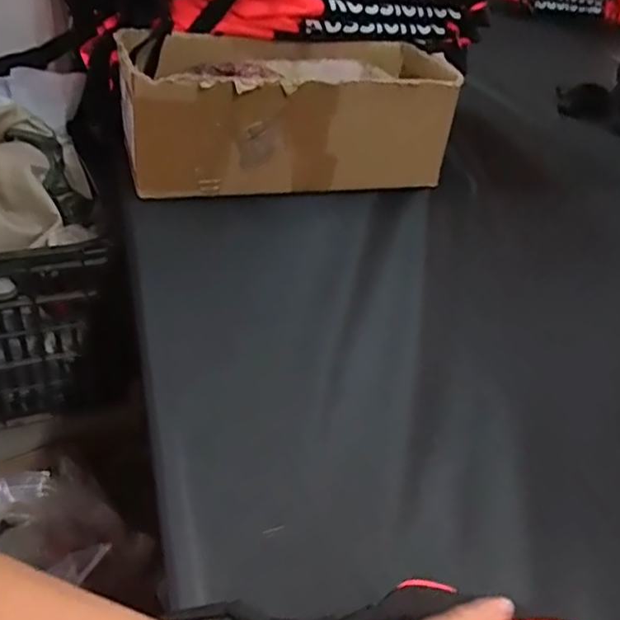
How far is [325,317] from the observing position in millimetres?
640

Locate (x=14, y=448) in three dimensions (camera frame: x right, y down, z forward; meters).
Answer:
(-0.411, 0.192, 0.884)

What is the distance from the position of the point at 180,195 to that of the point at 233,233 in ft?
0.262

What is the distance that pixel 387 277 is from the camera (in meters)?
0.689

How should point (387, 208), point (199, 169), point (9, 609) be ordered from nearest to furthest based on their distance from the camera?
1. point (9, 609)
2. point (199, 169)
3. point (387, 208)

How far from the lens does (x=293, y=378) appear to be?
56.2cm

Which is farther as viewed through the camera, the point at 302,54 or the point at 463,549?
the point at 302,54

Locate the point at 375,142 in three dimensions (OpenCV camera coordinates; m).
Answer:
(0.082, -0.210, 0.790)

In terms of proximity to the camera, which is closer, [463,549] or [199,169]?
[463,549]

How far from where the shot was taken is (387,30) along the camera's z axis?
91.7 cm

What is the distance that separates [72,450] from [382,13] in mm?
765

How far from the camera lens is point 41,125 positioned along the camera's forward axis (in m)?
0.817

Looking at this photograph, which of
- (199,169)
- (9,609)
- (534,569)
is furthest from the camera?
(199,169)

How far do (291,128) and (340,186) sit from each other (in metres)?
0.108

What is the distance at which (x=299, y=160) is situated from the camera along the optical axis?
77.3cm

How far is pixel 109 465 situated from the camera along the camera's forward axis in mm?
926

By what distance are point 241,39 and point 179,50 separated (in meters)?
0.091

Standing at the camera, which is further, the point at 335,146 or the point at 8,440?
the point at 8,440

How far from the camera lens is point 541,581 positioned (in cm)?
45.4

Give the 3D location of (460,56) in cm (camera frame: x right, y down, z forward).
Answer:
(24.0, -40.4, 100.6)

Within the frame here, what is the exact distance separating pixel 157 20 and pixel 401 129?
1.049ft

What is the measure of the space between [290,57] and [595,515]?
68.1cm

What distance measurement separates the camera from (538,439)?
56.5 cm
